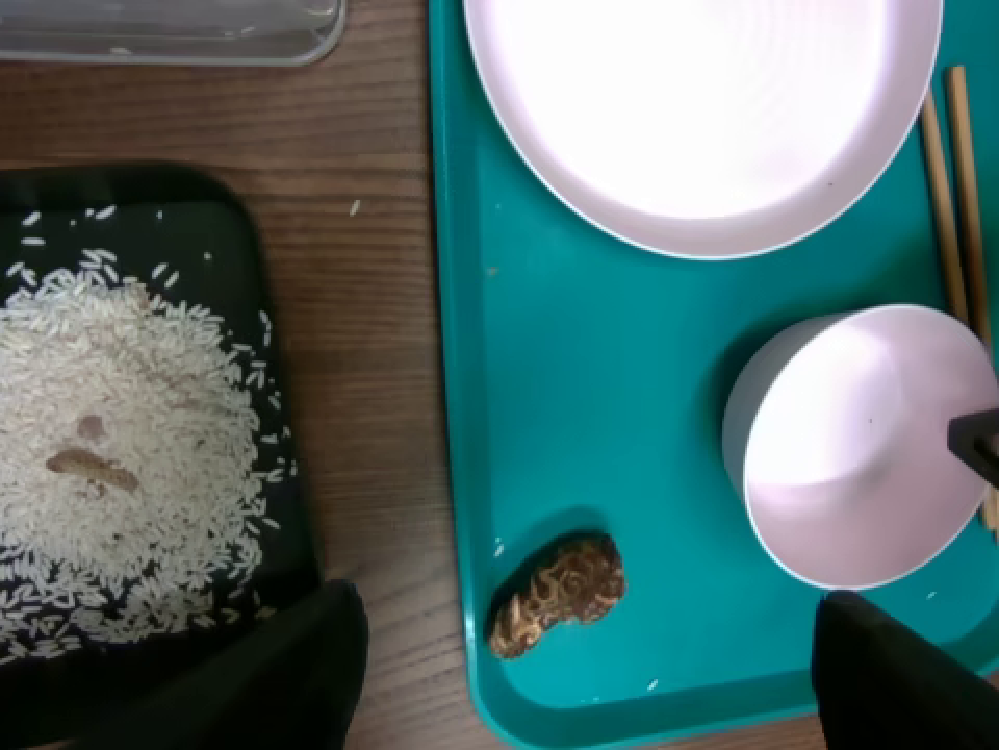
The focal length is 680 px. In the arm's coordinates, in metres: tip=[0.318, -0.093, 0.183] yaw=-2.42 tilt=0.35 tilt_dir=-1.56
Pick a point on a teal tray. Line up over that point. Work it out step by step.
Teal tray: pixel (602, 334)
Where the gripper would land: (482, 371)
Gap right in the picture ≈ 0.052 m
Gap up in the picture ≈ 0.013 m
Picture right, in the arm's axes = (cos(yaw), sin(yaw)) = (cos(-2.42), sin(-2.42)) = (-0.751, -0.661)
Picture up, in the arm's axes = (-sin(yaw), cos(yaw)) = (0.661, -0.751)
Move = gap right * picture right + gap up * picture up = 0.052 * (-0.751, -0.661) + 0.013 * (0.661, -0.751) = (-0.030, -0.044) m
Target = tip + move = (0.318, -0.093) + (-0.030, -0.044) = (0.288, -0.137) m
Length of the move = sqrt((-0.030)^2 + (-0.044)^2) = 0.053 m
Lined up to begin with (within 0.02 m)? 0.053 >= 0.02, so no
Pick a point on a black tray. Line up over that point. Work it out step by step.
Black tray: pixel (19, 705)
Where the gripper would land: (482, 371)
Gap right in the picture ≈ -0.177 m
Gap up in the picture ≈ -0.123 m
Picture right, in the arm's axes = (cos(yaw), sin(yaw)) = (cos(-2.42), sin(-2.42)) = (-0.751, -0.661)
Picture up, in the arm's axes = (-sin(yaw), cos(yaw)) = (0.661, -0.751)
Move = gap right * picture right + gap up * picture up = -0.177 * (-0.751, -0.661) + (-0.123) * (0.661, -0.751) = (0.052, 0.209) m
Target = tip + move = (0.318, -0.093) + (0.052, 0.209) = (0.370, 0.116) m
Length of the move = sqrt(0.052^2 + 0.209^2) = 0.215 m
Lined up to begin with (within 0.02 m)? 0.215 >= 0.02, so no
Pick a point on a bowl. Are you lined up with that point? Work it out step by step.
Bowl: pixel (862, 492)
Where the gripper would land: (482, 371)
Gap right in the picture ≈ 0.180 m
Gap up in the picture ≈ -0.065 m
Picture right, in the arm's axes = (cos(yaw), sin(yaw)) = (cos(-2.42), sin(-2.42)) = (-0.751, -0.661)
Picture up, in the arm's axes = (-sin(yaw), cos(yaw)) = (0.661, -0.751)
Move = gap right * picture right + gap up * picture up = 0.180 * (-0.751, -0.661) + (-0.065) * (0.661, -0.751) = (-0.178, -0.070) m
Target = tip + move = (0.318, -0.093) + (-0.178, -0.070) = (0.140, -0.163) m
Length of the move = sqrt((-0.178)^2 + (-0.070)^2) = 0.191 m
Lined up (within 0.02 m)? 0.191 >= 0.02, so no
